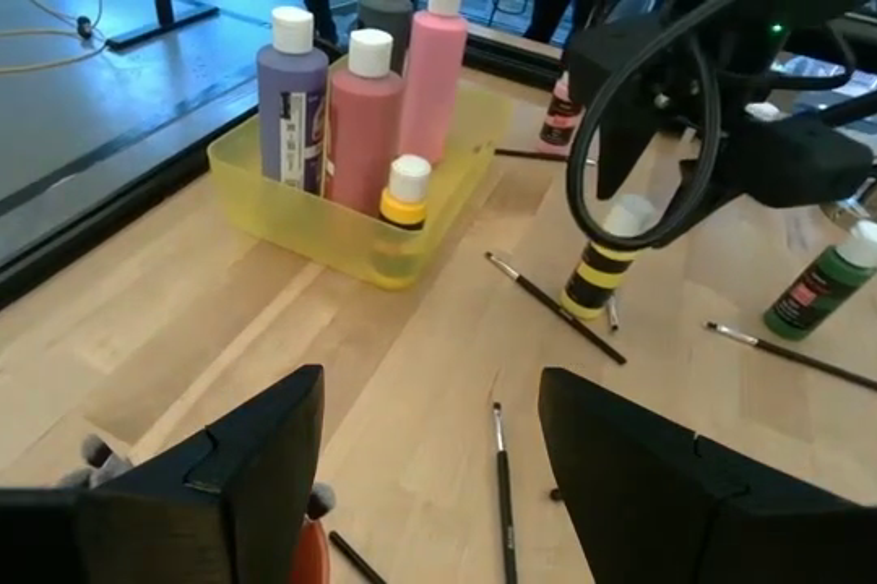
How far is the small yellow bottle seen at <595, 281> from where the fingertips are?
It measures 313 mm.
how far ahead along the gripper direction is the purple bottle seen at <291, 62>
288 mm from the fingertips.
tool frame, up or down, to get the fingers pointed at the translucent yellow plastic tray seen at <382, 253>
In the gripper's frame, pointing straight at the translucent yellow plastic tray seen at <382, 253> requires the gripper to move down.
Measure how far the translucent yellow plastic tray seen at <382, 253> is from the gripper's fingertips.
The translucent yellow plastic tray is 274 mm away.
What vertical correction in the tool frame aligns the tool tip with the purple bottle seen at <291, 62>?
Offset is 84 mm up.
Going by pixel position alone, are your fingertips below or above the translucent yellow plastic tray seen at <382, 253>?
In the shot, the fingertips are below the translucent yellow plastic tray seen at <382, 253>.
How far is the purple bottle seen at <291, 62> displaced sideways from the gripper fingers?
For the purple bottle seen at <291, 62>: 72 mm to the left.
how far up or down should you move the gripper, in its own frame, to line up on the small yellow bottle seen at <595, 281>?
The up/down offset of the small yellow bottle seen at <595, 281> from the tool axis, in gripper coordinates, is 65 mm down.
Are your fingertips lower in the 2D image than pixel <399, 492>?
No.
